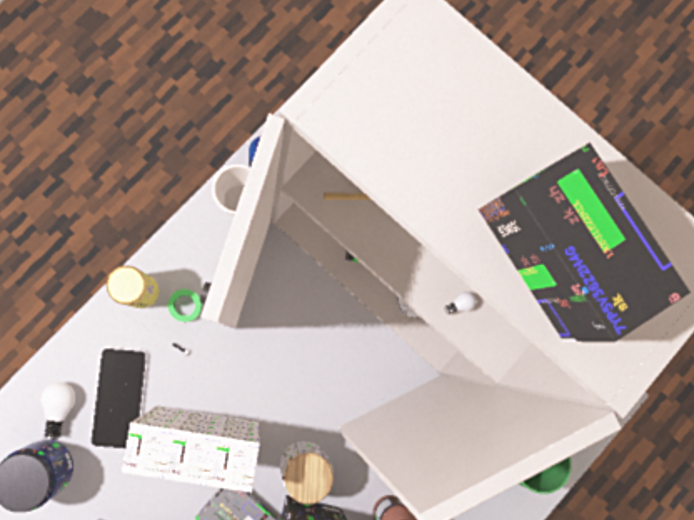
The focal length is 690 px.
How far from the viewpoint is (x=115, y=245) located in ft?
6.294

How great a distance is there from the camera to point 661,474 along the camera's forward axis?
2058 millimetres

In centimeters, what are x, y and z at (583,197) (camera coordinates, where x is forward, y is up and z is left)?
(49.8, 4.4, -16.3)

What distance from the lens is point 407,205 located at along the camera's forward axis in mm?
564

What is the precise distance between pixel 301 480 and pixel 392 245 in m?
0.354

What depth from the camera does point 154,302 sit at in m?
1.021

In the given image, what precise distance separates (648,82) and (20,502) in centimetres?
206.4

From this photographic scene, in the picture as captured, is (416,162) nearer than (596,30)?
Yes

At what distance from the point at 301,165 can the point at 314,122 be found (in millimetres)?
245

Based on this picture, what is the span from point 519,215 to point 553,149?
4.23 inches

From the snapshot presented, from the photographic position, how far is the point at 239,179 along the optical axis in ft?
3.388

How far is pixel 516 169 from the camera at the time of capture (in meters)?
0.580

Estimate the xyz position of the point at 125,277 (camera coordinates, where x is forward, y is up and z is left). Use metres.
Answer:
(0.896, -0.023, 0.293)

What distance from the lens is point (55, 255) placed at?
1893 mm

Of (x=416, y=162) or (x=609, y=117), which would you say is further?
(x=609, y=117)

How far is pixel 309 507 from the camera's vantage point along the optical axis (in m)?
0.980
